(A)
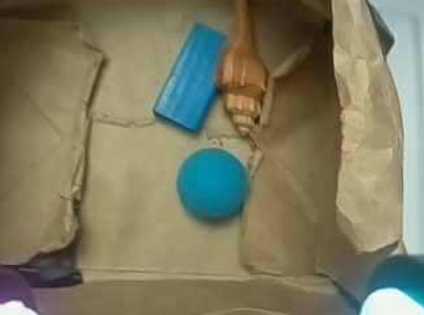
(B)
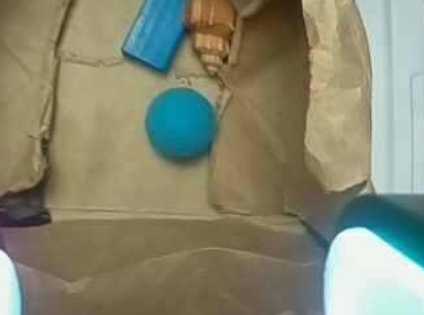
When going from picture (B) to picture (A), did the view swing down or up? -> up
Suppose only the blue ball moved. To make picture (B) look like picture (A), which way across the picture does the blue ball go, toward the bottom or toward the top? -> toward the bottom
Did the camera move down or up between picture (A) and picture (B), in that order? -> down
